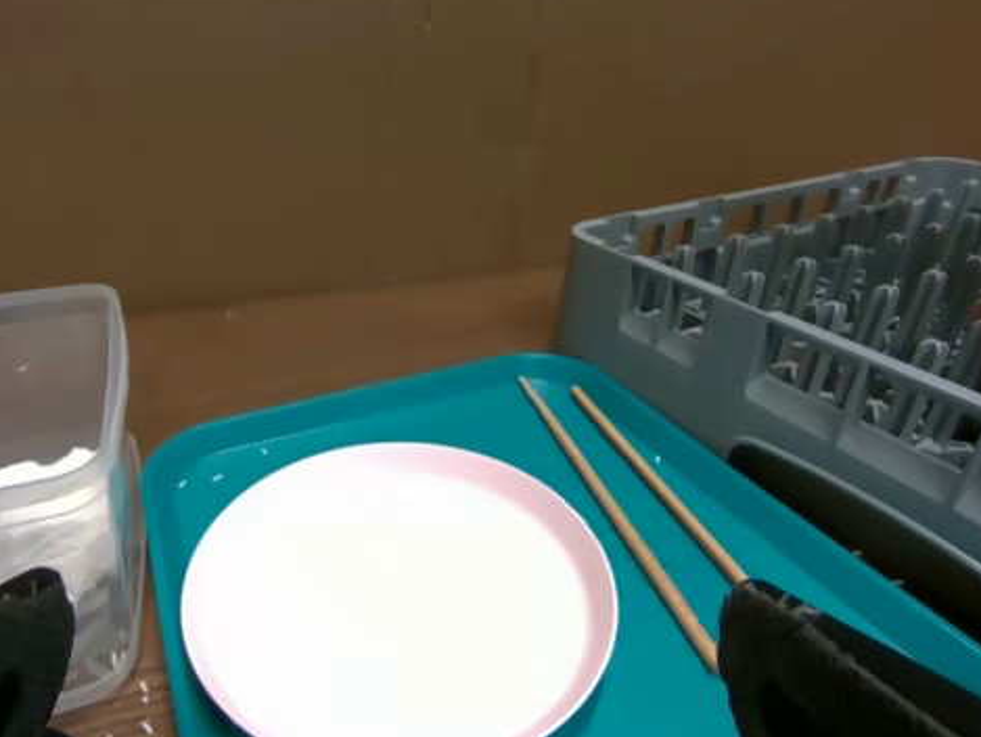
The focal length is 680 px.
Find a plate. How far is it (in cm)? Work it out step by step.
Position in the image: (400, 606)
Opposite edges: (183, 592), (616, 592)
Size in pixels = 616 - 183 = 433 px
True size ≈ 18.5 cm
Depth = focal length · true size / size in pixels = 680 · 18.5 / 433 = 29.1 cm
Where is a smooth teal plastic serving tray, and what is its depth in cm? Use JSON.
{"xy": [461, 407], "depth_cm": 45.1}
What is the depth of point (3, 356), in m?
0.362
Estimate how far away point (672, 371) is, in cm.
41.4
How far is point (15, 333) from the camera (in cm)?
35.8
